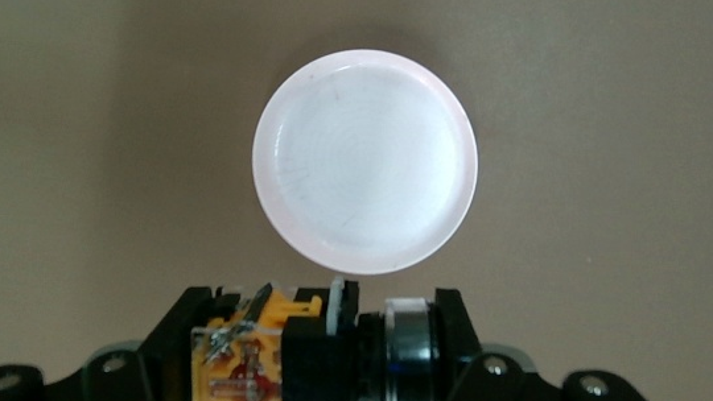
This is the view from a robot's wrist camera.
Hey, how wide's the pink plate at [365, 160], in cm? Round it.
roughly 19 cm
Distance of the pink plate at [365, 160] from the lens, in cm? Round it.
roughly 43 cm
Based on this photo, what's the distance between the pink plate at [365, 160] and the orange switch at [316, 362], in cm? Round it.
roughly 30 cm
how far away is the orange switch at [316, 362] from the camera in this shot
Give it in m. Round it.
roughly 0.13 m
